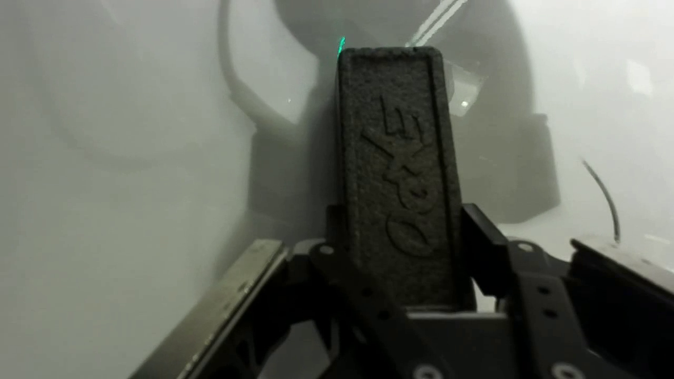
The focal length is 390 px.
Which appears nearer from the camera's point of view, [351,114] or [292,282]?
[292,282]

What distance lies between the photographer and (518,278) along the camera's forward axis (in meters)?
0.102

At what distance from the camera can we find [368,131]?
16.3 centimetres

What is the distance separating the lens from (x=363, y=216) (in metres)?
0.152

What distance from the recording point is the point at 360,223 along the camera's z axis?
151 mm

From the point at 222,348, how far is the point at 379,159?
9.9 centimetres

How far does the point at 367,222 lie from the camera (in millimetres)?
151

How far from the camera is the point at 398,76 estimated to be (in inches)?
6.78

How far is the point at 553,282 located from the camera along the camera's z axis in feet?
0.329

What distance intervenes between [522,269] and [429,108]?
0.275 feet

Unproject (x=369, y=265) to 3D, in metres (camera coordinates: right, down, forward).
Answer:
(0.012, 0.028, 0.146)

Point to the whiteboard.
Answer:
[131,237]

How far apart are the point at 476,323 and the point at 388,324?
0.084 ft

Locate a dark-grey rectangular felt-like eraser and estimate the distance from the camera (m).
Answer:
(400, 157), 0.160 m

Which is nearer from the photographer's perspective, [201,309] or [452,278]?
[201,309]

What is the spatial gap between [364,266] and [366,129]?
5.7cm

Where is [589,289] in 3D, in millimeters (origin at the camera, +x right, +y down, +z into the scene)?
(74, 29, 114)

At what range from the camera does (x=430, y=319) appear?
9.6 cm

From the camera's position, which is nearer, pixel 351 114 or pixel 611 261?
pixel 611 261
